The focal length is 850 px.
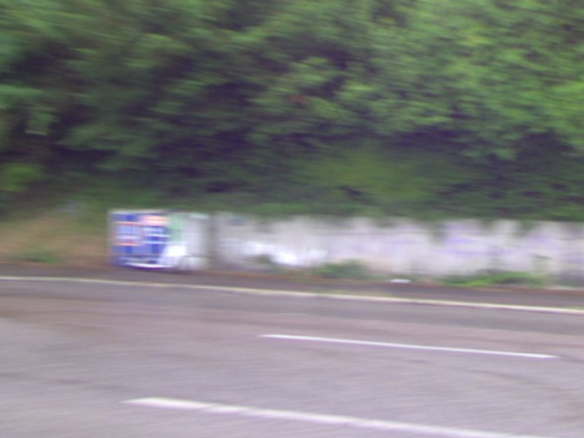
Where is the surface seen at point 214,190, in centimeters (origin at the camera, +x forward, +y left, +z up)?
(1698, 148, 53)

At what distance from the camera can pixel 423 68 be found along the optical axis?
13.9 m

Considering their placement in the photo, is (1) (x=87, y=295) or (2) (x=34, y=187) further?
(2) (x=34, y=187)

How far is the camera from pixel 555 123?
13.2m

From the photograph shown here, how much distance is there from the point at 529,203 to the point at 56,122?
11.1 metres

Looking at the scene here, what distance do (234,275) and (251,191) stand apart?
1.90 m

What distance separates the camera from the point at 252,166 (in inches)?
646

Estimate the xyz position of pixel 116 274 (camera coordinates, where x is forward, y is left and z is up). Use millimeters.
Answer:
(15167, 3001, -916)

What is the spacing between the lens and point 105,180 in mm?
18969

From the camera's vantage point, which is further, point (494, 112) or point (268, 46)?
point (268, 46)

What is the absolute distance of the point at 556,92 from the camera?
1312cm

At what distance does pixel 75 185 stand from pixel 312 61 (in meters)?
6.61

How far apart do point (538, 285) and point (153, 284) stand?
21.3 feet

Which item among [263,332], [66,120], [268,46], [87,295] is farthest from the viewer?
[66,120]

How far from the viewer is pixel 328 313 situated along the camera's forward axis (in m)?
11.3

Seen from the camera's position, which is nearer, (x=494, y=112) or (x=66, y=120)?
(x=494, y=112)

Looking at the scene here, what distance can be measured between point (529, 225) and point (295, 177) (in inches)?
173

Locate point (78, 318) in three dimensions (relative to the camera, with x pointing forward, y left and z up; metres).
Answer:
(9.94, 2.37, -1.07)

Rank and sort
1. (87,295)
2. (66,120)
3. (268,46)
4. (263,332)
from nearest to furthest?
(263,332) < (87,295) < (268,46) < (66,120)

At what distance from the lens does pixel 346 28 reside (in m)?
14.9

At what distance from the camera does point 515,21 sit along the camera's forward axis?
13213mm

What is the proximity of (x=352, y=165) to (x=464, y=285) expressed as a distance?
9.68 ft

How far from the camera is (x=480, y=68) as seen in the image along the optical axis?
13160 mm
